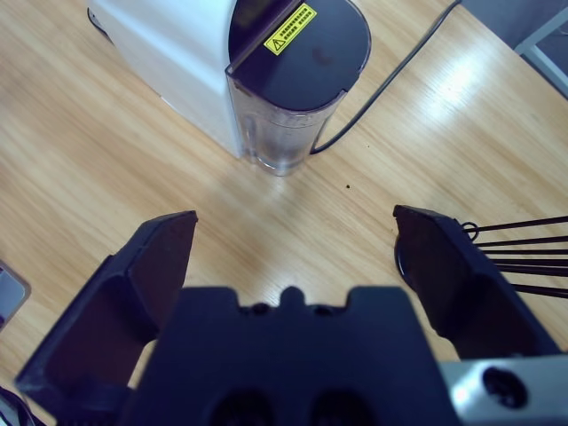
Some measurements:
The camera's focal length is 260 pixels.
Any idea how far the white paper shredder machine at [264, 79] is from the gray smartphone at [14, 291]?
35.7cm

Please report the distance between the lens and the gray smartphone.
28.5cm

